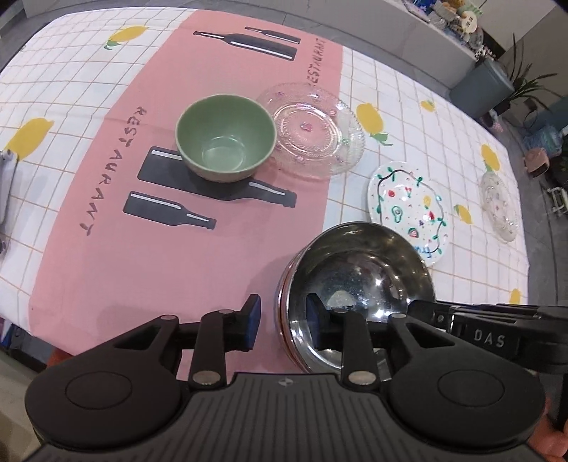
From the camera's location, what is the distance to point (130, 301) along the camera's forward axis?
8.55 inches

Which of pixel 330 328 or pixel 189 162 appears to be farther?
pixel 189 162

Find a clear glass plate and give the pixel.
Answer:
[316, 132]

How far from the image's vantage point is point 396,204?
1.058 ft

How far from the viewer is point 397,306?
20.1cm

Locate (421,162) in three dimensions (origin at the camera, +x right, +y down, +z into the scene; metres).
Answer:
(0.218, -0.118, 0.370)

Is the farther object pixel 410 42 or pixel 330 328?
pixel 410 42

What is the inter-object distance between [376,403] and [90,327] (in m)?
0.26

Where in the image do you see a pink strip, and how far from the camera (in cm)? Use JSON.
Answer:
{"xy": [107, 231], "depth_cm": 22.7}

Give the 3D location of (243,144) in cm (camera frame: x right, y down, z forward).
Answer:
(-4.5, -10.2, 27.7)

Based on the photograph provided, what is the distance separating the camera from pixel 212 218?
0.857ft

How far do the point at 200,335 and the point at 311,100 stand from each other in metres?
0.35

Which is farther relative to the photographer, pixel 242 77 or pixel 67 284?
pixel 242 77

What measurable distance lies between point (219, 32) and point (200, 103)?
0.771ft

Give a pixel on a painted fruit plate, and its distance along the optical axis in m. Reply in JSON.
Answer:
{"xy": [408, 210], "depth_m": 0.326}

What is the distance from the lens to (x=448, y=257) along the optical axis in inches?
13.19

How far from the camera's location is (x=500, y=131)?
4.083 feet

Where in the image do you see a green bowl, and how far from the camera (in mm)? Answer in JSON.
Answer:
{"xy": [225, 137], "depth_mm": 275}

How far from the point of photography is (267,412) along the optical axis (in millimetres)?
48

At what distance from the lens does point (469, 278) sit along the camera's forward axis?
0.34 m

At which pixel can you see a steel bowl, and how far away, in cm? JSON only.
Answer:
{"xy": [359, 281], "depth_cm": 20.7}

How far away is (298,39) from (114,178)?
377 mm
